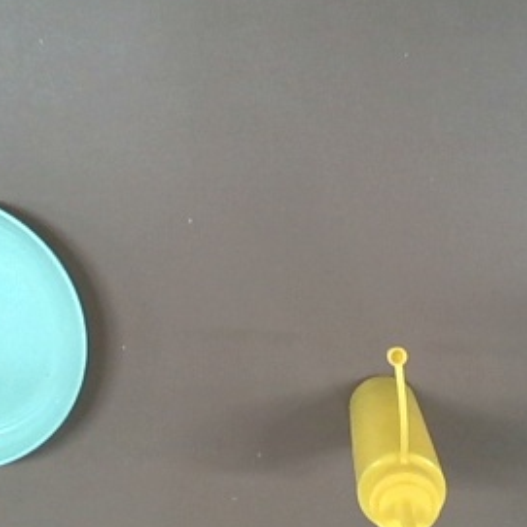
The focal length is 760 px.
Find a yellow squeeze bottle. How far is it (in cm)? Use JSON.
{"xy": [399, 483], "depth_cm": 39.0}
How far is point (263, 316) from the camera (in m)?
0.526
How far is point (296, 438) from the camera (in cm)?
54.7
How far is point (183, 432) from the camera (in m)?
0.549
